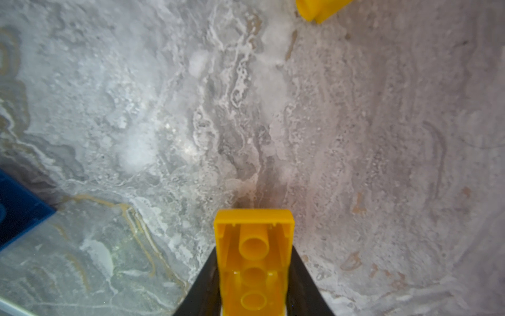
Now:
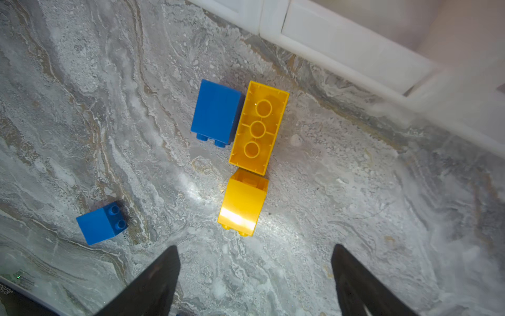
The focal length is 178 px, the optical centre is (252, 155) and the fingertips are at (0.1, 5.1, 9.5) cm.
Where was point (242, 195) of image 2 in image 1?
out of view
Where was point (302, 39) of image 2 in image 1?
out of view
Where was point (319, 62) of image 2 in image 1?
out of view
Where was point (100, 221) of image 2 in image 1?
out of view
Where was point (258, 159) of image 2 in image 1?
out of view
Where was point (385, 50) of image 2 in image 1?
out of view
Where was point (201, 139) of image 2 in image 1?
out of view
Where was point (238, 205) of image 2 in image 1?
out of view
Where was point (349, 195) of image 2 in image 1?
[490, 92]
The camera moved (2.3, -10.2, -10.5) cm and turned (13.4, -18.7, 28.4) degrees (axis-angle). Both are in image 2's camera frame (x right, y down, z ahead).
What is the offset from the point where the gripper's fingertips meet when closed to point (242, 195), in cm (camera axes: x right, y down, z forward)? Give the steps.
Same point in image 1: out of view, so can't triangulate
Depth ~ 14.3 cm
Right of the camera ~ -0.8 cm
Down from the camera ~ 3.0 cm
Offset = (right, down, depth) - fingertips = (-0.8, 3.0, 14.3) - (0.1, 5.1, 9.5) = (-0.9, -2.1, 4.8) cm
Would closing now pinch that exact spot? no
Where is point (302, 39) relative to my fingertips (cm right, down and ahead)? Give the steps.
Same point in image 1: out of view, so can't triangulate
Depth ~ 11.6 cm
Right of the camera ~ 3.2 cm
Down from the camera ~ -7.1 cm
Offset = (right, down, depth) - fingertips = (3.2, -7.1, 11.6) - (0.1, 5.1, 9.5) = (3.1, -12.2, 2.1) cm
Would closing now pinch that exact spot? no
